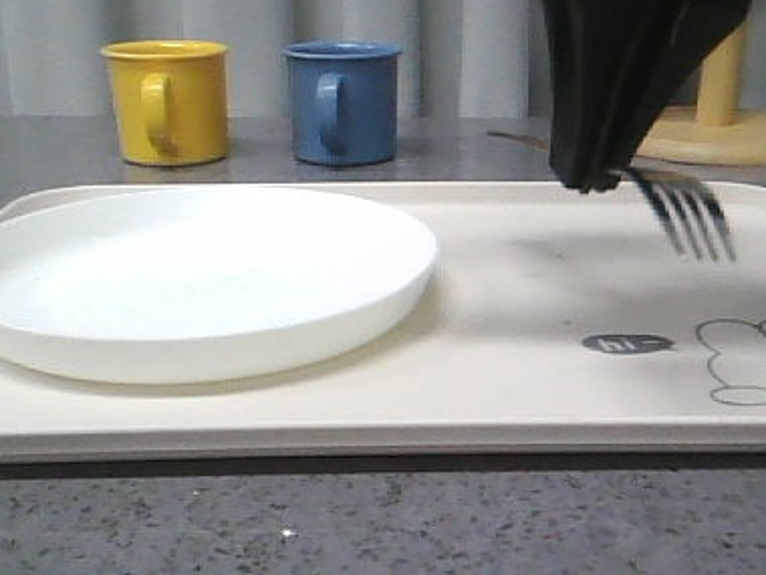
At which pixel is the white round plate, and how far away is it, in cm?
(29, 283), 40.5 cm
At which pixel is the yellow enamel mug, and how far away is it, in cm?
(168, 93), 58.6 cm
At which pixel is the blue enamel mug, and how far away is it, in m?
(341, 89), 0.587 m
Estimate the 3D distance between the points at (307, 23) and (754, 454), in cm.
65.1
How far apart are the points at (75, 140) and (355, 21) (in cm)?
24.0
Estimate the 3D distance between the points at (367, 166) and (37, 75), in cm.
31.6
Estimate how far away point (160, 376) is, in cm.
30.4
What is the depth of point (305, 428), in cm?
26.4
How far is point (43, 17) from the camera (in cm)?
74.5
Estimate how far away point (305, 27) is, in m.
0.817
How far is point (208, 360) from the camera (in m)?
0.302
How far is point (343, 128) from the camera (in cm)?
59.9
